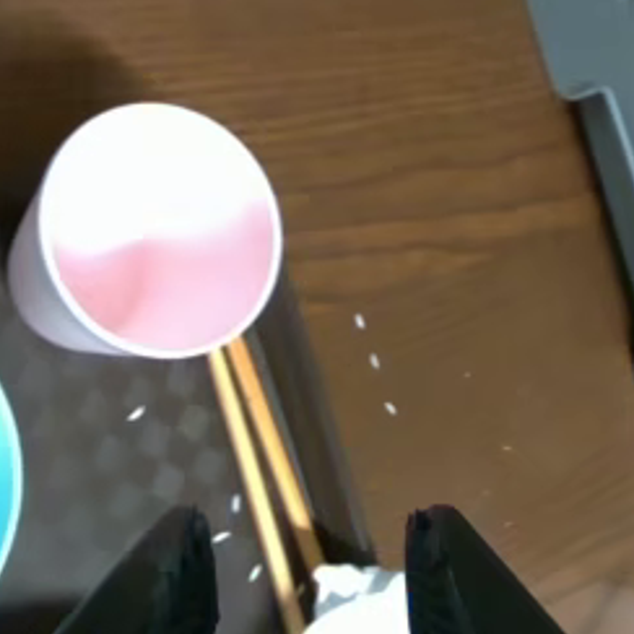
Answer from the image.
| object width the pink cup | 7.6 centimeters |
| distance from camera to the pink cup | 32.2 centimeters |
